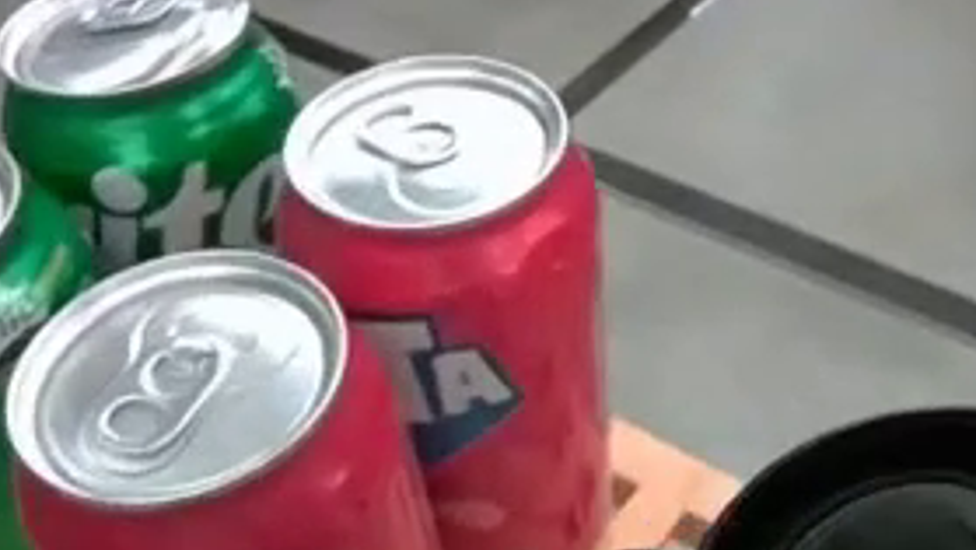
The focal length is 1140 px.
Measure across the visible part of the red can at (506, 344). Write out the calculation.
Actual size ~ 12.1 cm
Edges: (368, 72), (600, 527)
Apparent size = sqrt((600 - 368)**2 + (527 - 72)**2) = 511 px
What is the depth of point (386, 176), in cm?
21.2
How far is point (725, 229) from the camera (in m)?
1.906
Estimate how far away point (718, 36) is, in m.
2.268
